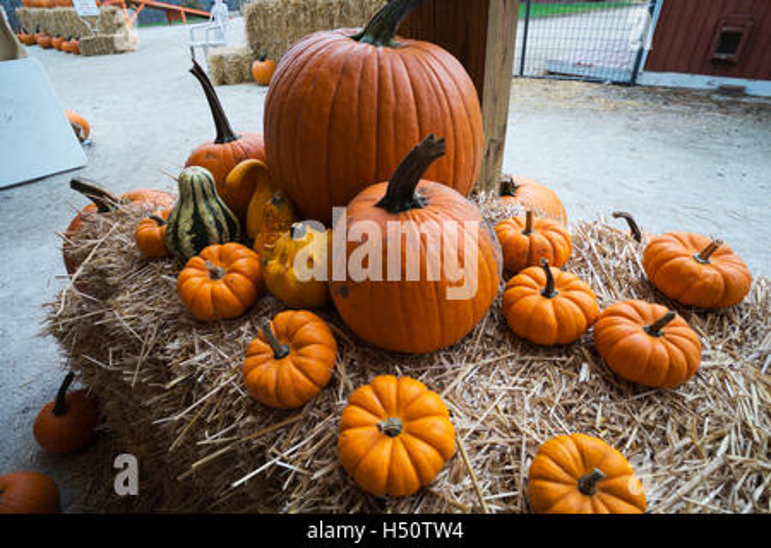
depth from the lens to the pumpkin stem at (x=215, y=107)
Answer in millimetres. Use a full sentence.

The camera is separated from the pumpkin stem at (x=215, y=107) by 714 millimeters.

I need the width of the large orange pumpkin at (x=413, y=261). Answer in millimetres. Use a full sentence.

For the large orange pumpkin at (x=413, y=261), the width is 168 millimeters.

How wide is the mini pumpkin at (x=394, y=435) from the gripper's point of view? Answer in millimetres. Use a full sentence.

The true width of the mini pumpkin at (x=394, y=435) is 100 millimeters.

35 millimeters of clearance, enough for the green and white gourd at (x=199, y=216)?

No.

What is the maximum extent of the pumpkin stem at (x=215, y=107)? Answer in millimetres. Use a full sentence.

In the real world, the longest dimension of the pumpkin stem at (x=215, y=107) is about 134 millimeters.

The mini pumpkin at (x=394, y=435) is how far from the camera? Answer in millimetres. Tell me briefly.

The depth of the mini pumpkin at (x=394, y=435) is 419 millimeters.

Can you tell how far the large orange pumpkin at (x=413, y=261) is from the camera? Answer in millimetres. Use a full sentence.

In this image, the depth of the large orange pumpkin at (x=413, y=261) is roughly 475 millimeters.

